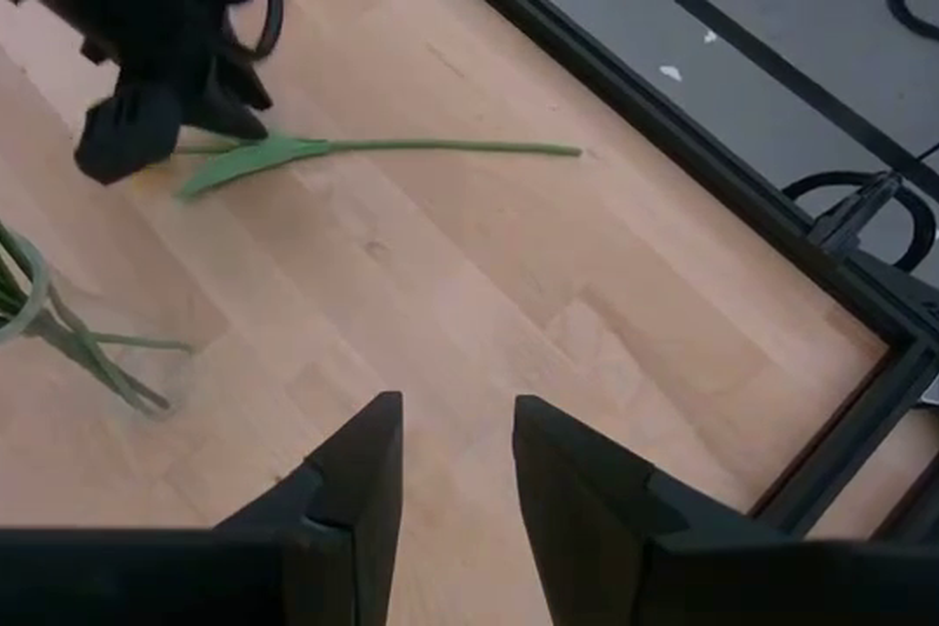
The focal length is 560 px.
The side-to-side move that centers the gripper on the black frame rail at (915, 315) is 30.0 centimetres to the right.
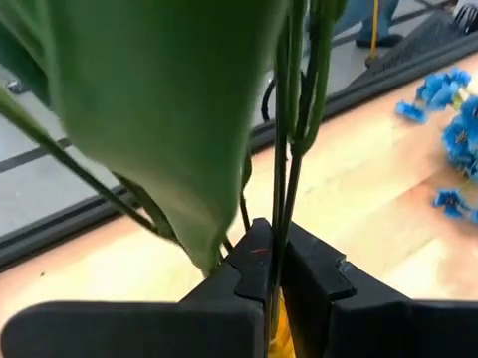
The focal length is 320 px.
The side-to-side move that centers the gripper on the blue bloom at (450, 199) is 18.0 centimetres to the right.
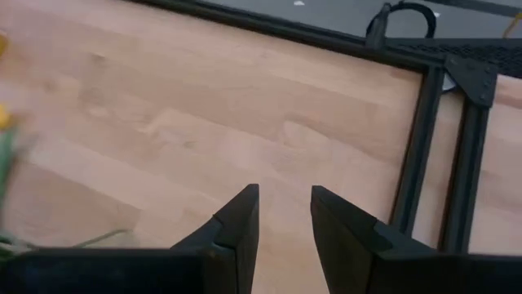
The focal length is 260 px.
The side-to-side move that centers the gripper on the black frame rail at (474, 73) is 25.9 centimetres to the right.
